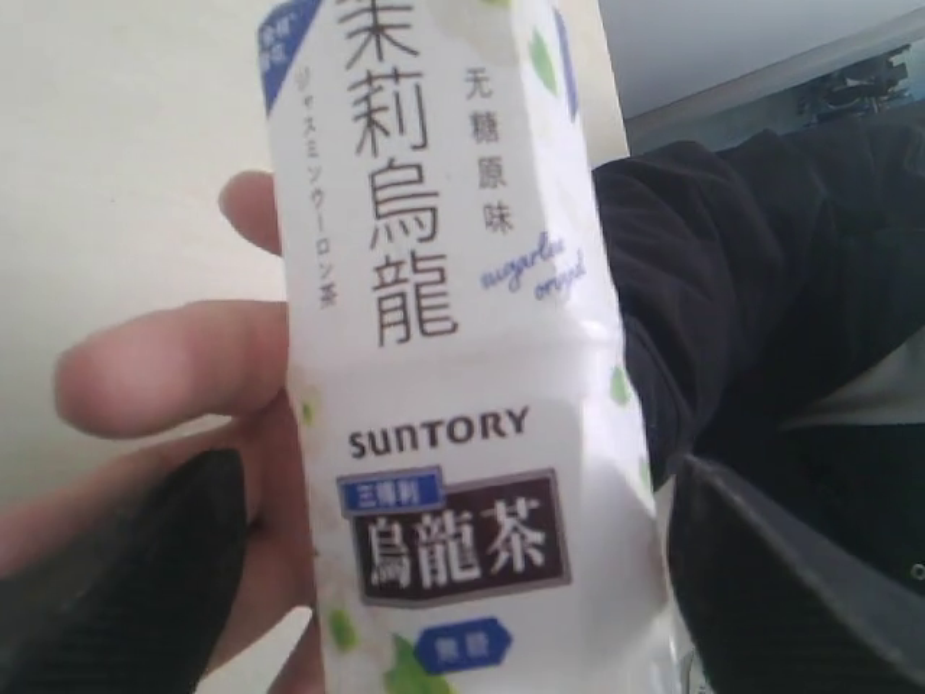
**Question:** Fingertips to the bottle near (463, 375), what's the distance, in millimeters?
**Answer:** 37 millimeters.

